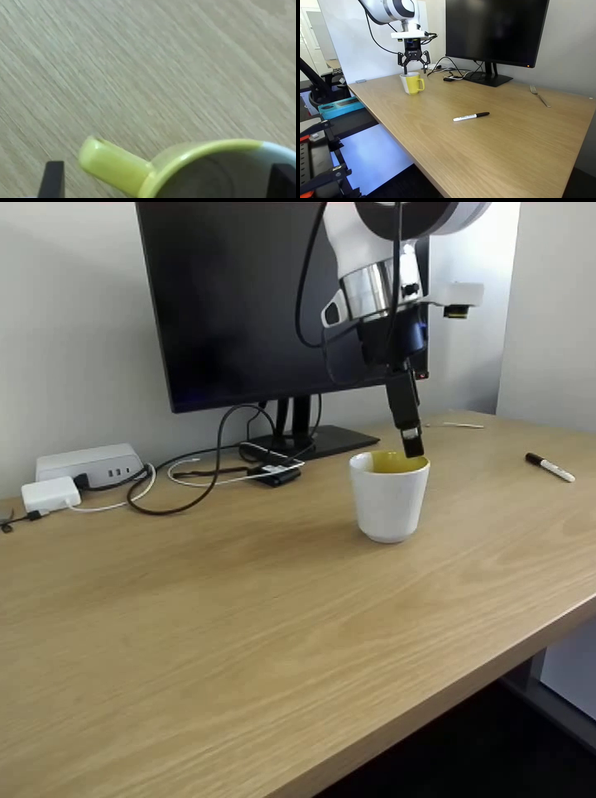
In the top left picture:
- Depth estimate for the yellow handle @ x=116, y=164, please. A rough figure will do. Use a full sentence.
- The camera's distance to the yellow handle @ x=116, y=164 comes out to 7 inches.
